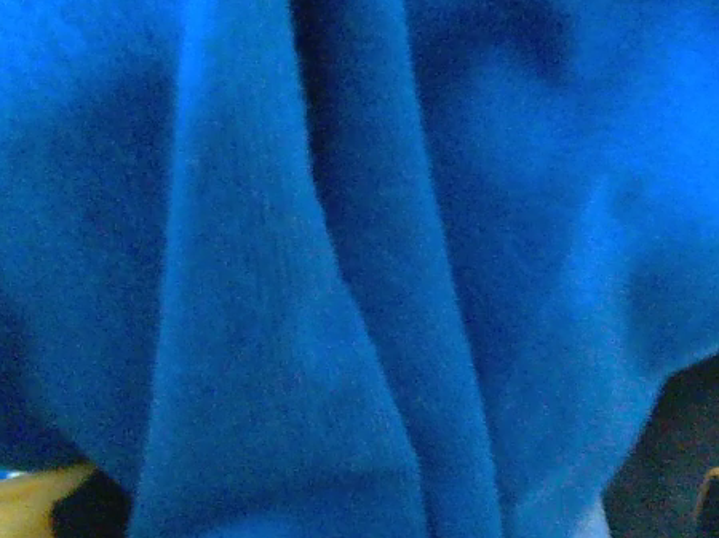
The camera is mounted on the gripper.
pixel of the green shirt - not found
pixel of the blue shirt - 384,198
